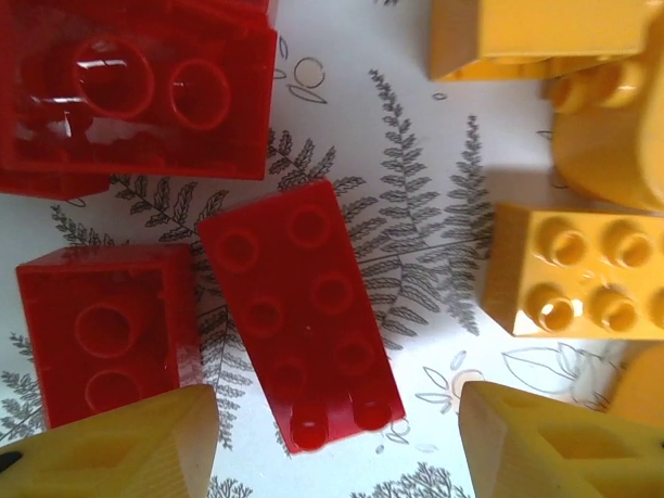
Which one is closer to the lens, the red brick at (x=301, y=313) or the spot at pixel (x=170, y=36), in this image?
spot at pixel (x=170, y=36)

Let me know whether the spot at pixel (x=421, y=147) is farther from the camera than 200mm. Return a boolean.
false

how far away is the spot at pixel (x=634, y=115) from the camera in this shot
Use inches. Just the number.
3.3

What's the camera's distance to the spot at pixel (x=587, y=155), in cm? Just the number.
9.8

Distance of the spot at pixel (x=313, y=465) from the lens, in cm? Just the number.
13.1

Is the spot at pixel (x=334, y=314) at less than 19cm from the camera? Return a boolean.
true

